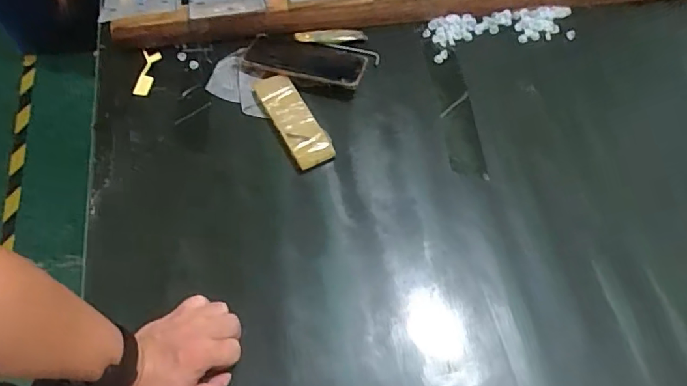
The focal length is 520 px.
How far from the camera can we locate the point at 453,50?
0.70 m

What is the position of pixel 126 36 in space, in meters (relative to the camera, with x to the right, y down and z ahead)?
(-0.298, -0.215, 0.690)

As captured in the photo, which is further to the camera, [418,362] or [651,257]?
[651,257]

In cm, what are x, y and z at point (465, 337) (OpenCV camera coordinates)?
(12.6, 15.1, 55.3)

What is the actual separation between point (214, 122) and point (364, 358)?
343 millimetres

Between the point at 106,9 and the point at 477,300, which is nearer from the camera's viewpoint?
the point at 477,300

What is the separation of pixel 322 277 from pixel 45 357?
27.2 cm

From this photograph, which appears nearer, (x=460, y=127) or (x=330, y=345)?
(x=330, y=345)

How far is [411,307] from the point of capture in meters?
0.56

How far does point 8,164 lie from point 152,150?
110.7cm

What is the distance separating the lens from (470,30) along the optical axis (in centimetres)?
71.0

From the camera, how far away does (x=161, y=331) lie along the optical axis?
1.659 ft

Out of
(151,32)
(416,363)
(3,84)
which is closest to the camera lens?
(416,363)

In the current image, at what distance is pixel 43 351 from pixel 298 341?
242mm

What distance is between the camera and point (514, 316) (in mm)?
584

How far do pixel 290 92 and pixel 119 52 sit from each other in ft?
0.85

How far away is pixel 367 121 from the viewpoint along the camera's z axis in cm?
65.5

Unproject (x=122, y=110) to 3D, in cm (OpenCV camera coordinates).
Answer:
(-29.1, -10.9, 66.4)

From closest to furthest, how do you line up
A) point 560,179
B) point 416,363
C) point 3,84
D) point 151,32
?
point 416,363, point 560,179, point 151,32, point 3,84

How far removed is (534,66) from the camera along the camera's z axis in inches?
26.74

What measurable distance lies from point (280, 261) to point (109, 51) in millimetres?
395

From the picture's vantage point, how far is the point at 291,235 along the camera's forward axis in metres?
0.58

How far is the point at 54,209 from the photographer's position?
4.731 feet
